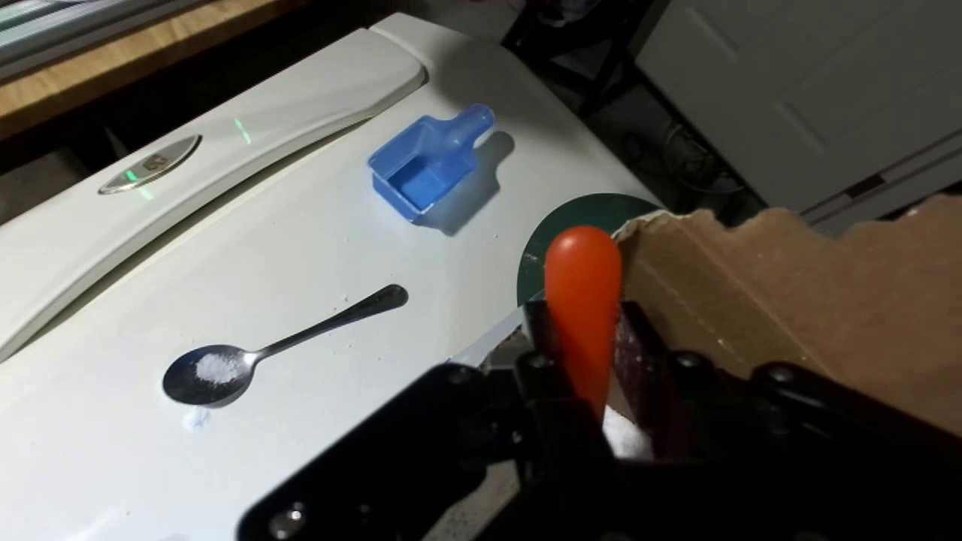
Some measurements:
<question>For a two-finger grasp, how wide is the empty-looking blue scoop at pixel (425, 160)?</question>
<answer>From the image, the width of the empty-looking blue scoop at pixel (425, 160) is estimated at 6.2 cm.</answer>
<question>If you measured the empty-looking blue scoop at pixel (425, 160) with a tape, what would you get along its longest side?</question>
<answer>Measured along its longest side, the empty-looking blue scoop at pixel (425, 160) is about 12.0 cm.</answer>
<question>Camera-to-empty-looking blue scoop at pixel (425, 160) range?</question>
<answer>The z-distance from the camera to the empty-looking blue scoop at pixel (425, 160) is 49.0 cm.</answer>
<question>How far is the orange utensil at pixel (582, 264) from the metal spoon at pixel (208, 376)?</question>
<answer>A string stretched from the orange utensil at pixel (582, 264) to the metal spoon at pixel (208, 376) would measure 32.1 cm.</answer>
